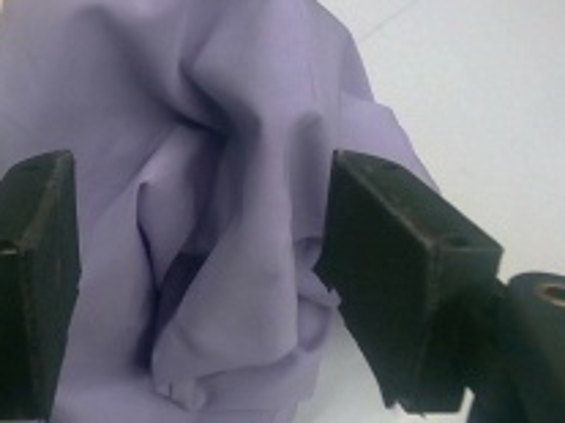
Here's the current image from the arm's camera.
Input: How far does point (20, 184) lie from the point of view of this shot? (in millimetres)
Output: 93
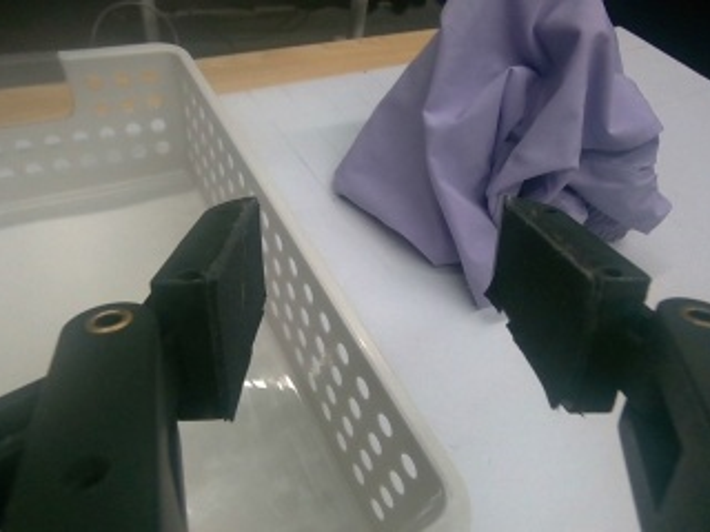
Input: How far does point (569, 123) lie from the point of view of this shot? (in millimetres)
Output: 255
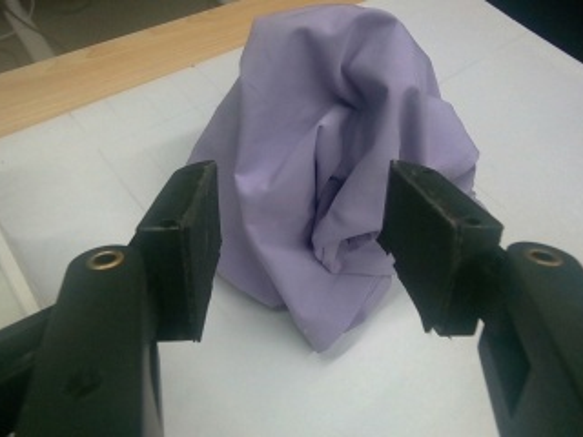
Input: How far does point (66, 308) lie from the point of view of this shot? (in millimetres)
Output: 63
